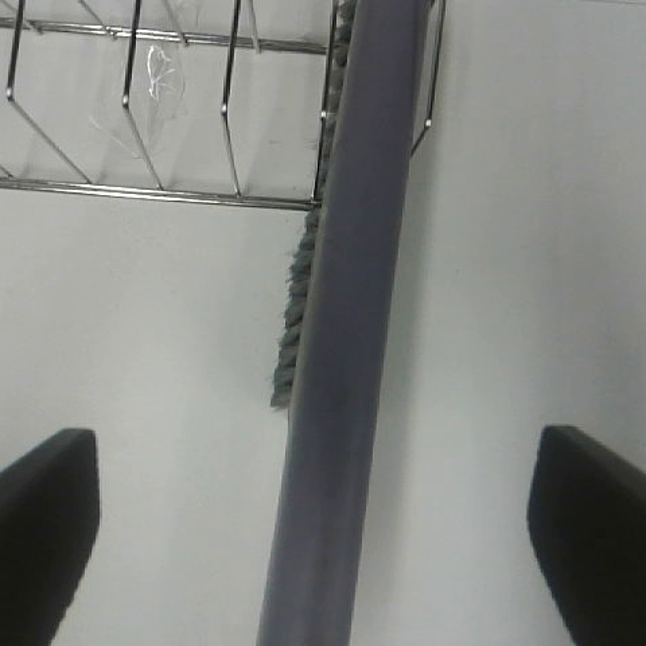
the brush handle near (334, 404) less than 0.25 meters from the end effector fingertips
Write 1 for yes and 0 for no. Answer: 1
